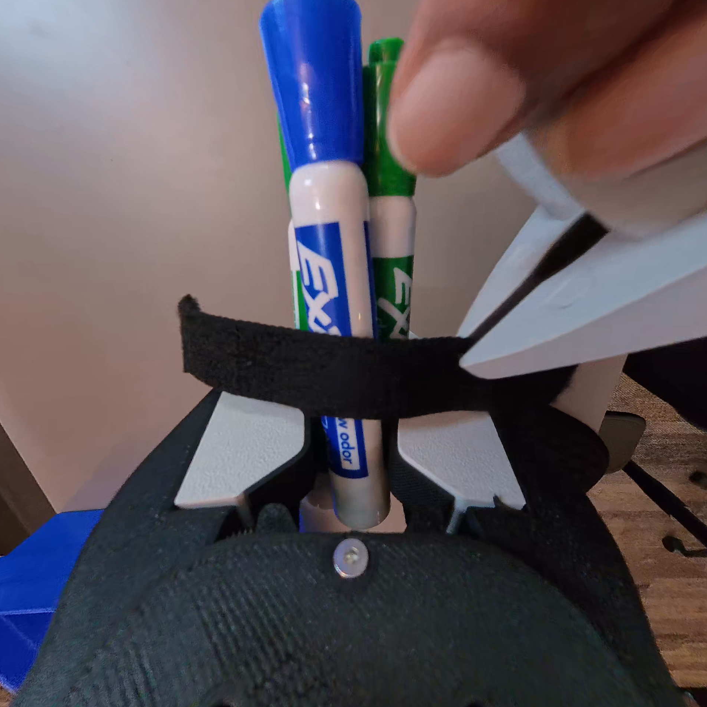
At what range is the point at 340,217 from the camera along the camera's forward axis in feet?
0.203

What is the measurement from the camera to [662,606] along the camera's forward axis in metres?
1.669

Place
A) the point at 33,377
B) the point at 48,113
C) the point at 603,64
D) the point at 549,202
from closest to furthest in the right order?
the point at 603,64 < the point at 549,202 < the point at 48,113 < the point at 33,377

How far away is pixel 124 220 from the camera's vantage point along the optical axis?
0.207 meters

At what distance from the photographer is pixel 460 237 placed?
20.8 centimetres

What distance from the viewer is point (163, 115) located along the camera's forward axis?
0.599ft

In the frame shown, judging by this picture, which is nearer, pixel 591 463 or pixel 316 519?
pixel 591 463

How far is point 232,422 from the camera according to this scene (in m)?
0.080

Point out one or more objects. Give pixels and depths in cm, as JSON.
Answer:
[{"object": "black hook-and-loop strap", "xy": [305, 356], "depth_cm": 6.6}]

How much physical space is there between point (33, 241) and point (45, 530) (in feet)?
0.967

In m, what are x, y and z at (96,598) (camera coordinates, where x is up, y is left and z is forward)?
(-0.039, 0.041, 0.048)

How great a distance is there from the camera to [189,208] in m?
0.204

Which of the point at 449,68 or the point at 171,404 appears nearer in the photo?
the point at 449,68

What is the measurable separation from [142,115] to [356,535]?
0.256m

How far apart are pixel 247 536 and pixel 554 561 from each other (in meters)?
0.055

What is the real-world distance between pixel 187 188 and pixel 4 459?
1.115ft

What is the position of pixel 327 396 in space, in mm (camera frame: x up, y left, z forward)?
(-10, 6, 69)

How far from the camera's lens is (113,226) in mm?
209
